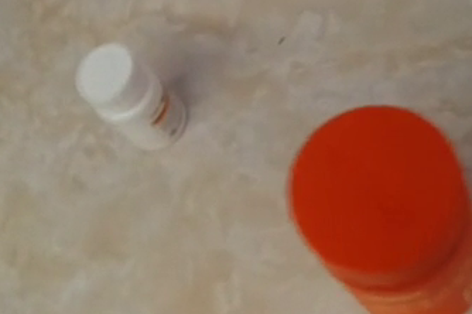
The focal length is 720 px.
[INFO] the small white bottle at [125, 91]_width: 3 cm
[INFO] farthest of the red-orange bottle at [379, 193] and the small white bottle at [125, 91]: the small white bottle
